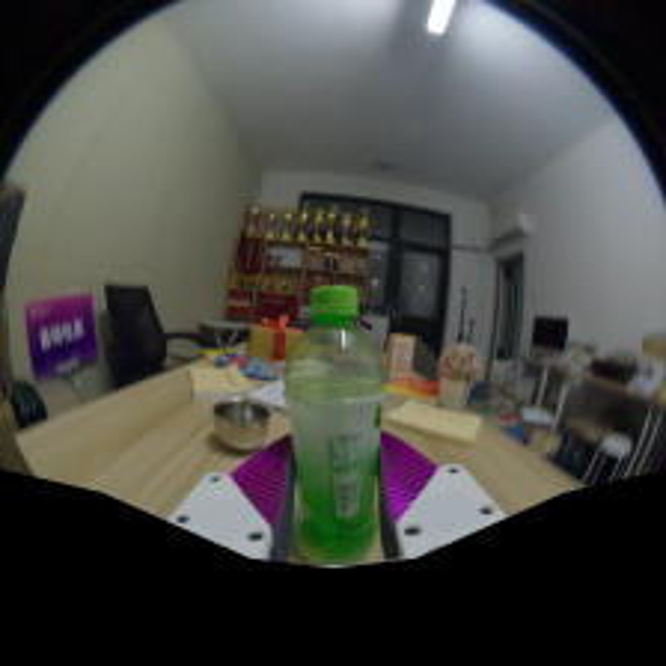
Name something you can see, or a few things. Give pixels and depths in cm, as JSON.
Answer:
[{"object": "small metal bowl", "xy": [239, 423], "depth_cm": 28.3}, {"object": "shelf", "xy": [298, 263], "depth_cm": 310.3}, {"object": "black office chair", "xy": [132, 328], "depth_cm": 112.4}, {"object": "green bottle", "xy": [334, 417], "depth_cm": 9.8}, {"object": "desk", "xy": [135, 441], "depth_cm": 23.8}]

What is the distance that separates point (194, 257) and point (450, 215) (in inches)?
133.68

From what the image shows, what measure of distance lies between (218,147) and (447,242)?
125.63 inches

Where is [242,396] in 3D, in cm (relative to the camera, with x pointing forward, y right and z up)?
(48.3, -18.4, -13.0)

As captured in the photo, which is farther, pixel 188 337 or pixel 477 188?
pixel 477 188

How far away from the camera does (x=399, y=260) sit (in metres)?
3.35

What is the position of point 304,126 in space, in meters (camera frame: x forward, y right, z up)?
(2.110, -0.320, 2.197)

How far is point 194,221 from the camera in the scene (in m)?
2.01

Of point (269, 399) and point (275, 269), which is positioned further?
point (275, 269)

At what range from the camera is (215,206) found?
2.29 m

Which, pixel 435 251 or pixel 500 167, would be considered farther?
pixel 435 251

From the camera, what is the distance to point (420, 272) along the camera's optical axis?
3372 millimetres

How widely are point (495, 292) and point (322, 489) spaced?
4.11 meters

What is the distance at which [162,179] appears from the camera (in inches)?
53.94

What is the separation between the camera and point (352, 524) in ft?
0.35

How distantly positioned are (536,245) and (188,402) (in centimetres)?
336.2

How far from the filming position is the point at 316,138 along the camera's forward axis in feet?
7.68

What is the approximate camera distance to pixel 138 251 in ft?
4.53
